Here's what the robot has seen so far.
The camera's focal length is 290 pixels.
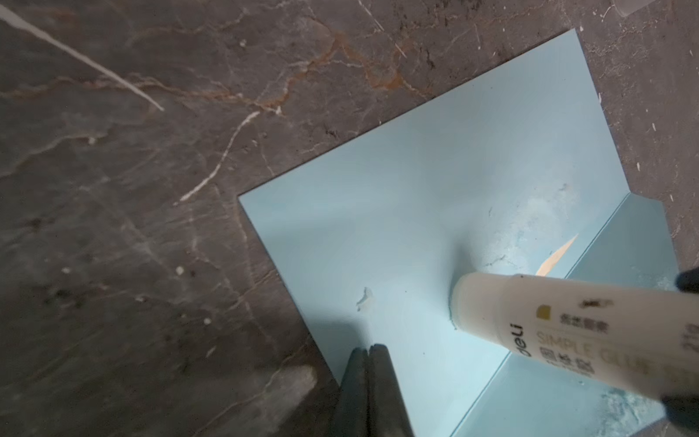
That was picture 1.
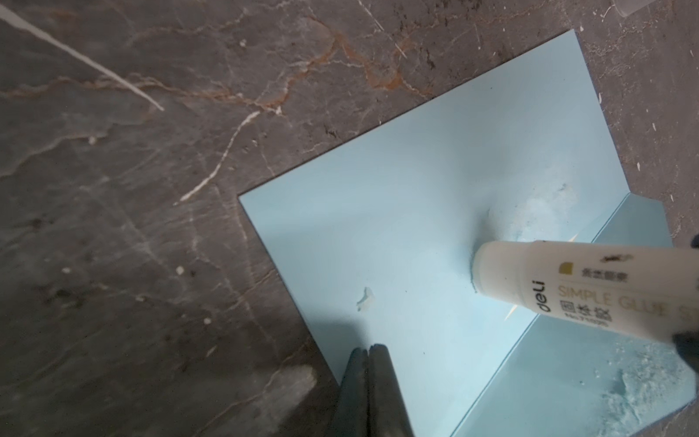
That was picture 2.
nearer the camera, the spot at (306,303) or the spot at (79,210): spot at (79,210)
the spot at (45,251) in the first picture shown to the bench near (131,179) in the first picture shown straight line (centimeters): 2
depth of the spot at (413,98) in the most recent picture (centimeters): 12
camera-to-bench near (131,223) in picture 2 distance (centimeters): 8
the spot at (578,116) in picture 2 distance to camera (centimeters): 17
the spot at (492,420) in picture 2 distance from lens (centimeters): 12
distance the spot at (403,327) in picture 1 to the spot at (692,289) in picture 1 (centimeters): 8
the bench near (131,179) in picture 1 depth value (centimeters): 8
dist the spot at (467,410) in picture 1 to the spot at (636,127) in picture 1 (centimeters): 23
